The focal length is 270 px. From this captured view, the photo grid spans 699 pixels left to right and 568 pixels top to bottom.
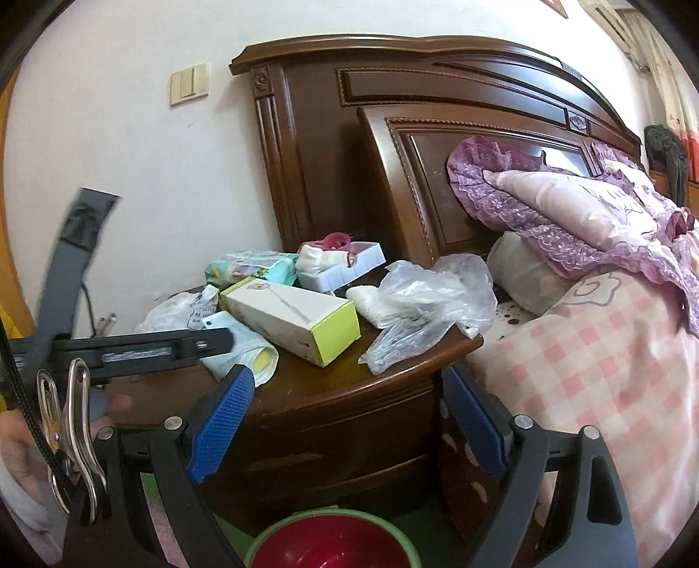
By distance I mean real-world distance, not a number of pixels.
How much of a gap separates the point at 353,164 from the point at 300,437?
475mm

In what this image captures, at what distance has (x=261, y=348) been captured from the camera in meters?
0.226

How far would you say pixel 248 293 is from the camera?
302 millimetres

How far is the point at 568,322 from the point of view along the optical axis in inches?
7.25

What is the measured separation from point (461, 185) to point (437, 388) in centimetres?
32.6

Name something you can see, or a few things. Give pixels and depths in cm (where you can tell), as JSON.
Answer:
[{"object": "wooden headboard", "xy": [436, 131], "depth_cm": 40.6}, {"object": "box", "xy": [298, 319], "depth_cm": 22.4}, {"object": "nightstand", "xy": [349, 418], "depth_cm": 25.8}, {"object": "pink checked quilt", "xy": [589, 350]}, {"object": "red bin", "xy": [332, 546]}]

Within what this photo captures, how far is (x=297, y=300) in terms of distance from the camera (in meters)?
0.257

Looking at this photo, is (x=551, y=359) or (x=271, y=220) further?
(x=271, y=220)

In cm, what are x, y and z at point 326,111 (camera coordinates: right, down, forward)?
(-4.5, -35.6, 43.6)

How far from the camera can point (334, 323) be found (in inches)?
8.79

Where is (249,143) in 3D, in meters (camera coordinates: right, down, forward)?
(-0.200, -0.299, 0.450)

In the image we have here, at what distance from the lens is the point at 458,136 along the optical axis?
41.2 cm

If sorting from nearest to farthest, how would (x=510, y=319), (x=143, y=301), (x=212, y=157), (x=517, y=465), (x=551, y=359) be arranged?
1. (x=517, y=465)
2. (x=551, y=359)
3. (x=510, y=319)
4. (x=212, y=157)
5. (x=143, y=301)

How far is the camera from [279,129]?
420 millimetres

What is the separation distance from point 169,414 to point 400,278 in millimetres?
271

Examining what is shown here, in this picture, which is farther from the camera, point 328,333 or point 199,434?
point 328,333

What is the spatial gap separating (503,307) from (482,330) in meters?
0.174

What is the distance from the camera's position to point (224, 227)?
0.500 meters
